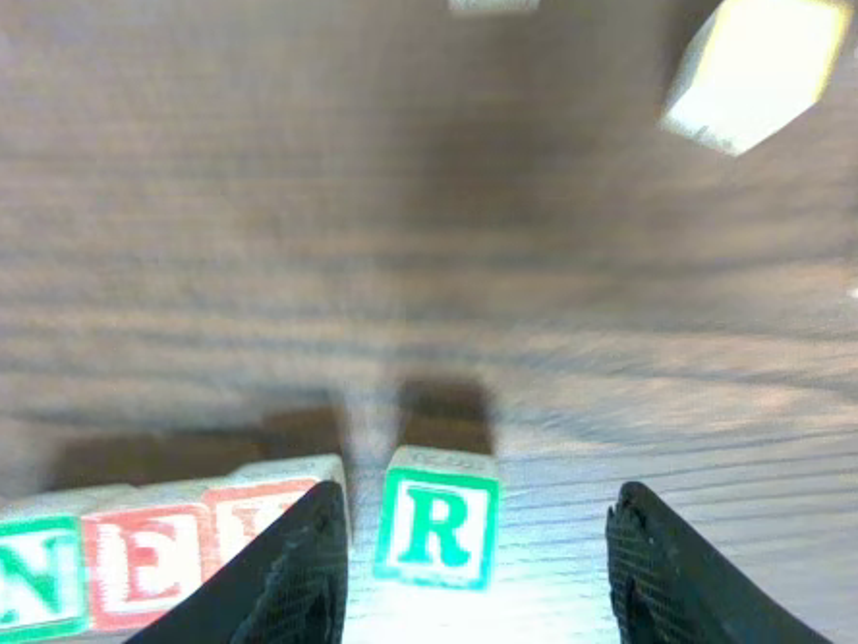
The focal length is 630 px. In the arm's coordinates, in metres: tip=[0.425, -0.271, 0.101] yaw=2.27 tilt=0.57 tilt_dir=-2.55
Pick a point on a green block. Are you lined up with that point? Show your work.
Green block: pixel (443, 486)
Going straight down, the gripper lands at: (448, 447)
Offset right in the image ≈ -0.002 m
Offset up in the image ≈ -0.007 m
Image right, in the arm's axes = (cos(yaw), sin(yaw)) = (cos(2.27), sin(2.27)) = (-0.644, 0.765)
Image up, in the arm's axes = (-sin(yaw), cos(yaw)) = (-0.765, -0.644)
Move = offset right × image right + offset up × image up = -0.002 × (-0.644, 0.765) + (-0.007) × (-0.765, -0.644) = (0.007, 0.003) m
Target = tip + move = (0.425, -0.271) + (0.007, 0.003) = (0.432, -0.268) m
Length of the move = √(0.007² + 0.003²) = 0.008 m
Lined up (within 0.02 m)? 0.008 < 0.02, so yes
